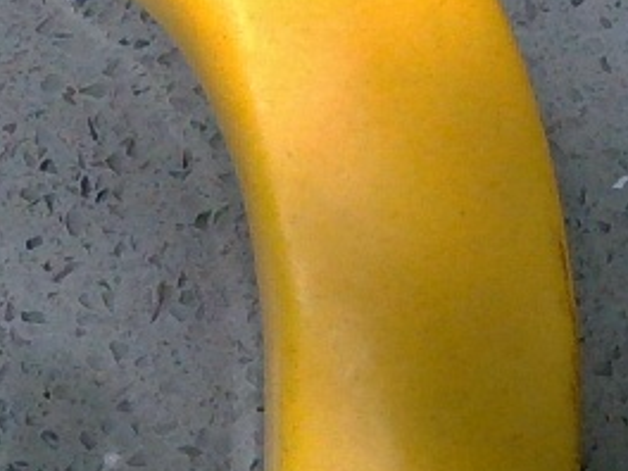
If you measured from the camera, would the point at <89, 396> or the point at <517, 331> be closer? point at <517, 331>
If you measured from the camera, would the point at <117, 358> or the point at <281, 403> be closer? point at <281, 403>
If you measured from the camera, would the point at <17, 122> or the point at <450, 438> be closer? point at <450, 438>
How far off is the point at <579, 74> from whoever took this picture, in m? Digits only. 0.149
what is distance between the point at <281, 403> and the point at <89, 396>
(Unit: m) Digits only. 0.038
